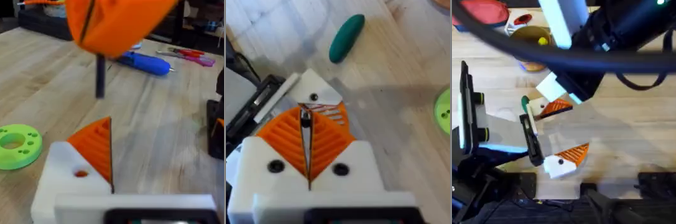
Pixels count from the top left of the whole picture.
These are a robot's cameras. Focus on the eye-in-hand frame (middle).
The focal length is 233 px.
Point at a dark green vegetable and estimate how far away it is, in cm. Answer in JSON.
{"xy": [345, 37], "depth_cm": 38.5}
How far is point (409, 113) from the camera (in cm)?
40.2
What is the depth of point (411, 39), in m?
0.39
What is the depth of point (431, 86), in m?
0.39
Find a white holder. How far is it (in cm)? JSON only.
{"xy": [311, 91], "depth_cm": 25.8}
